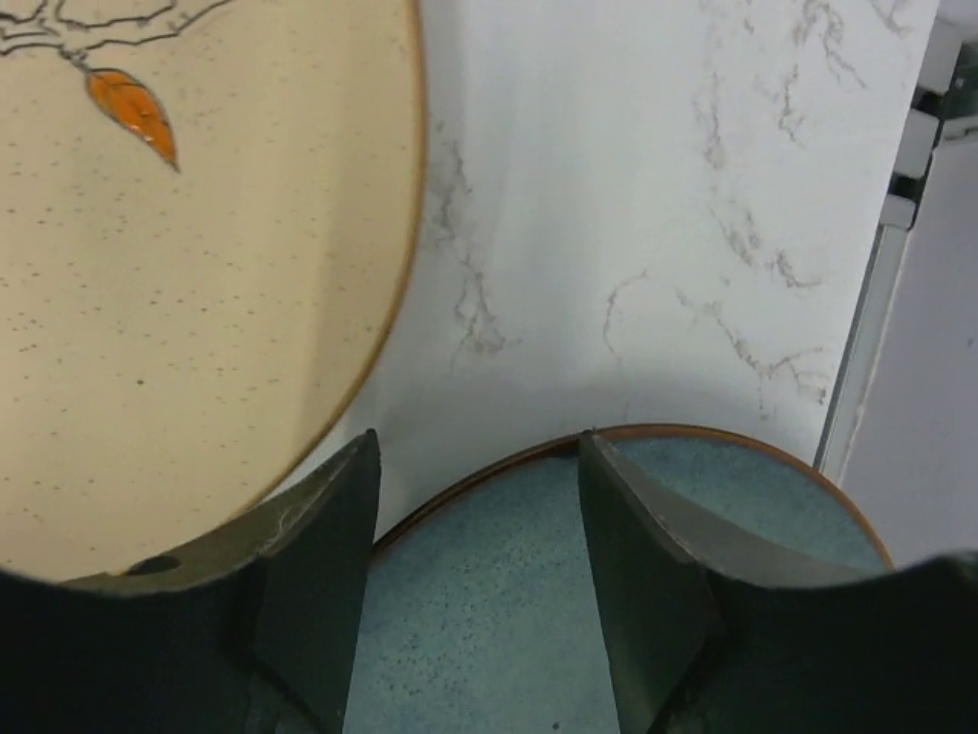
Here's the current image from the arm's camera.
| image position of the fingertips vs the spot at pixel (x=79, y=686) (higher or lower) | higher |
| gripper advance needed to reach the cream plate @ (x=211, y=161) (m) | 0.032 |
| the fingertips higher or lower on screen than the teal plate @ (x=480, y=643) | higher |
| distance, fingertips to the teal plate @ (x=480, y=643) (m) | 0.059 |
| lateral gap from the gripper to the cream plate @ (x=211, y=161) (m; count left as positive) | +0.055 |
